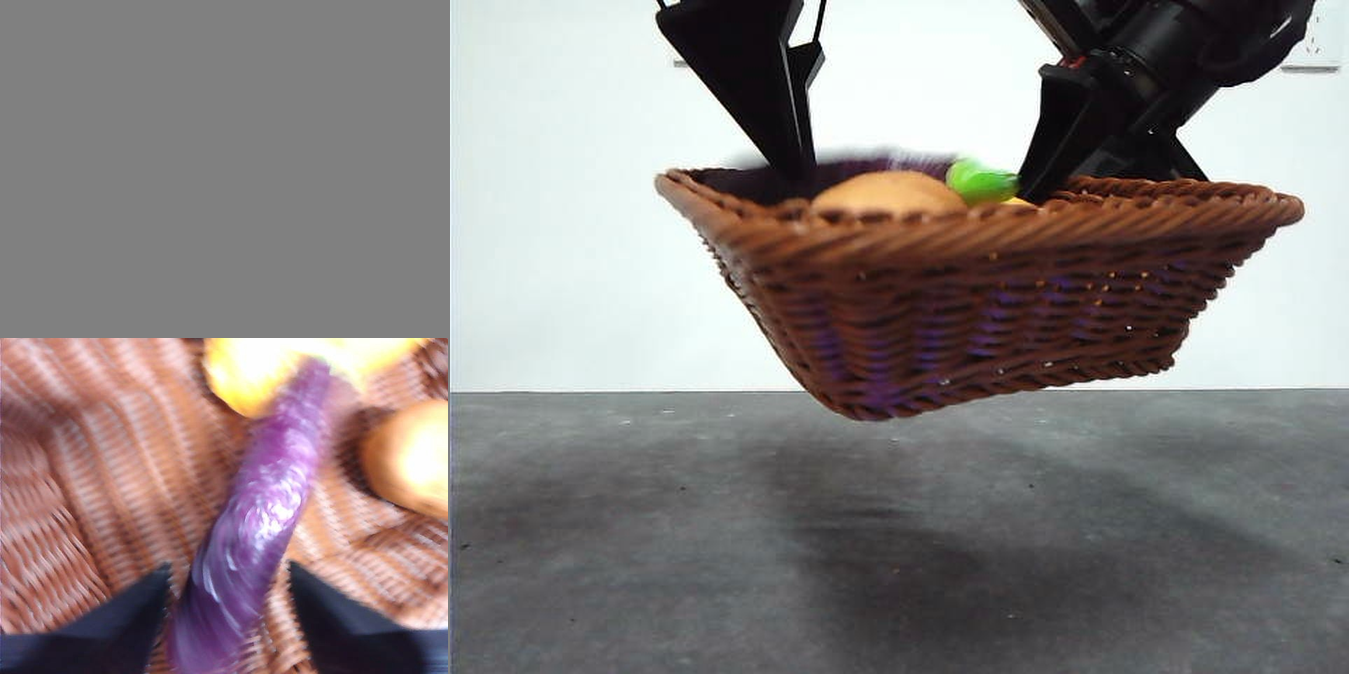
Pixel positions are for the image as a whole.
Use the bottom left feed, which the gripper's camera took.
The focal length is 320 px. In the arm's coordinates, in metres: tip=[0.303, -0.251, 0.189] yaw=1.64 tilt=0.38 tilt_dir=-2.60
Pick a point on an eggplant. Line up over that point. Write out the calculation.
Eggplant: pixel (255, 528)
Going straight down, the gripper lands at: (229, 570)
Error right in the image ~ 0.013 m
Error up in the image ~ 0.020 m
Image right, in the arm's axes = (cos(yaw), sin(yaw)) = (cos(1.64), sin(1.64)) = (-0.069, 0.998)
Image up, in the arm's axes = (-sin(yaw), cos(yaw)) = (-0.998, -0.069)
Move = error right * image right + error up * image up = 0.013 * (-0.069, 0.998) + 0.020 * (-0.998, -0.069) = (-0.021, 0.012) m
Target = tip + move = (0.303, -0.251) + (-0.021, 0.012) = (0.282, -0.239) m
Distance to move = sqrt((-0.021)**2 + 0.012**2) = 0.024 m
Lined up before the move (within 0.02 m)? 0.024 >= 0.02, so no
